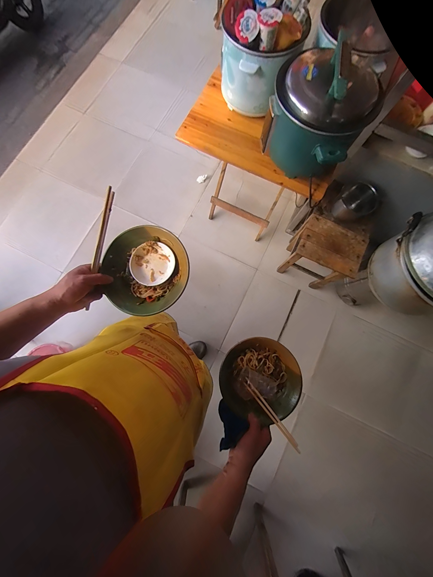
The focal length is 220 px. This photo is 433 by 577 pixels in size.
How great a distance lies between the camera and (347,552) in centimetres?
113.6

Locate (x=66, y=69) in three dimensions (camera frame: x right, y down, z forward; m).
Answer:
(-1.306, -1.907, 1.880)

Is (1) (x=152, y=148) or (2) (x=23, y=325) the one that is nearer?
(2) (x=23, y=325)

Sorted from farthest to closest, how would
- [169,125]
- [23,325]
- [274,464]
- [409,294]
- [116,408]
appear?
[169,125] → [274,464] → [409,294] → [23,325] → [116,408]

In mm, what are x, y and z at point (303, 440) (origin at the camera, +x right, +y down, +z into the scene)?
(619, 1086, 1544)

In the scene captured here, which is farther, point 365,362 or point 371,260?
point 365,362

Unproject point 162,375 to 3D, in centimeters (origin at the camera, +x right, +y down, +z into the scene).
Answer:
(-9.8, 15.8, 39.0)

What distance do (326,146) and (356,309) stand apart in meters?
1.143

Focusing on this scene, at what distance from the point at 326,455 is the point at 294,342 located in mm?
754

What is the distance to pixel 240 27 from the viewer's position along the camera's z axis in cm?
66.7

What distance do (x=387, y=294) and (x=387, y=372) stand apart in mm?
752

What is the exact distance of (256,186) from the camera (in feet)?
5.054

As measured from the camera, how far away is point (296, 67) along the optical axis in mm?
708

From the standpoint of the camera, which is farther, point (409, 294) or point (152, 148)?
point (152, 148)

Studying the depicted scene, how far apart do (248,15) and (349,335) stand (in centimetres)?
158.0

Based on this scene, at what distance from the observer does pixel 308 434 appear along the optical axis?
1.559 metres

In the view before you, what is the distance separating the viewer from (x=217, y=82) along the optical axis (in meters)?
0.948

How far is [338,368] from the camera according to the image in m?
1.380

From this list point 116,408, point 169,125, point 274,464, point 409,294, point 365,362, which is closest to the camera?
point 116,408

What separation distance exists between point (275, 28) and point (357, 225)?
83.8 centimetres

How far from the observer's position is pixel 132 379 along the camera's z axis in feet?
1.045

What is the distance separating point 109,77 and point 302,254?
2.092 m

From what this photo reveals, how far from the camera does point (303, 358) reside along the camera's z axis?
1526 millimetres
